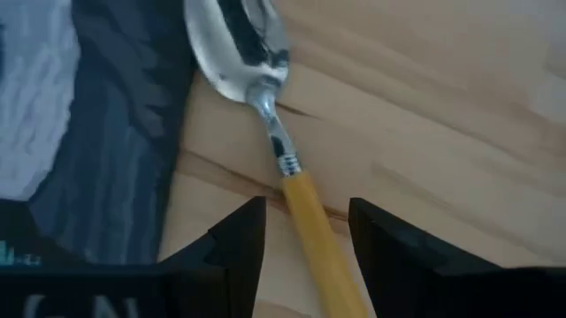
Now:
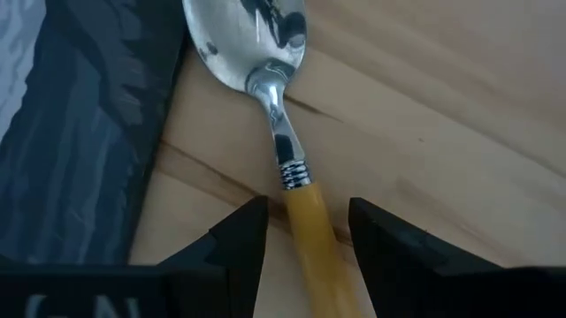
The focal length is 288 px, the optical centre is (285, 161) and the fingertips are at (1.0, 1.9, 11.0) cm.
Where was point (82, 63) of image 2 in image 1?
[111, 90]
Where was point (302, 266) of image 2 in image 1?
[302, 247]
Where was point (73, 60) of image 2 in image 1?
[104, 88]
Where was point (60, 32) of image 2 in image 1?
[92, 67]
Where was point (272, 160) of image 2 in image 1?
[270, 155]
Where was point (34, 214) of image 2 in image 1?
[85, 214]
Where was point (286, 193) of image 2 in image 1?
[283, 180]
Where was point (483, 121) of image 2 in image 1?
[438, 112]
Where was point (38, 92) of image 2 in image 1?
[79, 117]
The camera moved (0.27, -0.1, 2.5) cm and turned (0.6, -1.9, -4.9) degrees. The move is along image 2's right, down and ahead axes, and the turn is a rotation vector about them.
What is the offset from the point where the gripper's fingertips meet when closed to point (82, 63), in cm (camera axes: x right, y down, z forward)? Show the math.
Match in image 1: (111, 90)
Lens distortion: small
Without the rotation = (111, 90) rotated by (-0.6, 1.9, 4.9) degrees = (131, 81)
Shift in x = 131 - 82 = 49 px
Pixels from centre = 131 - 285 = -154 px
Depth = (focal length × move right - pixels from centre × move ahead) / shift = (288 × 0.27 - (-154) × 2.5) / 49 = (77.76 - (-385)) / 49 = 462.76 / 49 = 9.4 cm
Right of the camera ≈ -6.8 cm
Down from the camera ≈ -3.3 cm
Offset = (right, down, depth) - fingertips = (-6.8, -3.3, 9.4) - (1.0, 1.9, 11.0) = (-7.8, -5.2, -1.6) cm
Between the fingers? no
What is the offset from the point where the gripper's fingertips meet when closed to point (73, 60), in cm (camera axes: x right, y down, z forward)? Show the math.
Match in image 1: (104, 88)
Lens distortion: small
Without the rotation = (104, 88) rotated by (-0.6, 1.9, 4.9) degrees = (124, 78)
Shift in x = 124 - 73 = 51 px
Pixels from centre = 124 - 285 = -161 px
Depth = (focal length × move right - pixels from centre × move ahead) / shift = (288 × 0.27 - (-161) × 2.5) / 51 = (77.76 - (-402.5)) / 51 = 480.26 / 51 = 9.4 cm
Right of the camera = (x - centre x) × depth / focal length = (73 - 285) × 9.4 / 288 = -6.9 cm
Down from the camera = (y - centre y) × depth / focal length = (60 - 161) × 9.4 / 288 = -3.3 cm
Offset = (right, down, depth) - fingertips = (-6.9, -3.3, 9.4) - (1.0, 1.9, 11.0) = (-7.9, -5.2, -1.6) cm
Between the fingers? no
